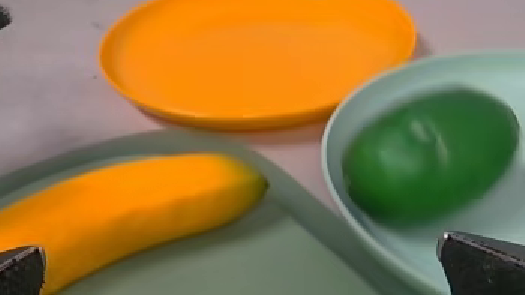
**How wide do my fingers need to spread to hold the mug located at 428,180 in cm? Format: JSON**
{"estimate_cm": null}

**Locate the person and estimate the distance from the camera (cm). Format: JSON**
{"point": null, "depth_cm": null}

